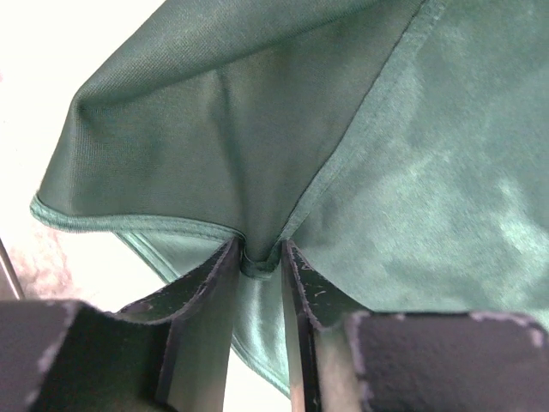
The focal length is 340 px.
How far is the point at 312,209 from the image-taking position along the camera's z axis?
0.148m

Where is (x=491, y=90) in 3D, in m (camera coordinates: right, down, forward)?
(0.086, -0.046, 0.131)

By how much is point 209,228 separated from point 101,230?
0.046 m

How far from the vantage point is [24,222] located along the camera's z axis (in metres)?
0.152

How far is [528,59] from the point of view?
0.416ft

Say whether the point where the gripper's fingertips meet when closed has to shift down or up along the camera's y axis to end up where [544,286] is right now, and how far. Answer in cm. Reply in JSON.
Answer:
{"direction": "down", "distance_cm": 2.1}

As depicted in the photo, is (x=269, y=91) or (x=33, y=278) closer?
(x=269, y=91)

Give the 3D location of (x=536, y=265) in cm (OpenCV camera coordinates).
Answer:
(12.7, 2.8, 16.0)

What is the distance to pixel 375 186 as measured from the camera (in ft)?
0.472

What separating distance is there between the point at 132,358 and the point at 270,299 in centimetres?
12.2

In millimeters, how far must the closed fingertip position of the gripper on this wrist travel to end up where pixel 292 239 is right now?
16

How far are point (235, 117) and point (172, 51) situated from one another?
0.106ft

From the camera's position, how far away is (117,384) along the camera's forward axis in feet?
0.148

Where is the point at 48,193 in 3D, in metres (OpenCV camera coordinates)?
(-0.092, -0.006, 0.136)

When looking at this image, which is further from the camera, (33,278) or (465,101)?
(33,278)

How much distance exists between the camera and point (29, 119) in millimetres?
135

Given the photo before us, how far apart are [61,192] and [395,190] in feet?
0.453

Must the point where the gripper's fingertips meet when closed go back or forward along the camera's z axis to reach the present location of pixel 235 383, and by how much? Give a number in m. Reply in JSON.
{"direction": "forward", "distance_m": 0.040}

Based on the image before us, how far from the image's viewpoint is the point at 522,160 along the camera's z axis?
0.463 ft

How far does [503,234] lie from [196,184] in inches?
5.59

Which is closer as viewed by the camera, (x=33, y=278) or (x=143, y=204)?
(x=143, y=204)

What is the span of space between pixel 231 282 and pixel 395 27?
0.361 feet

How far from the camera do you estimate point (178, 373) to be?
0.201 feet

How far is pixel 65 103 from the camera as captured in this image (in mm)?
133

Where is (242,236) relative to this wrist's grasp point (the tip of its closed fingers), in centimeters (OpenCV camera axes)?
(-0.8, -0.5, 0.4)
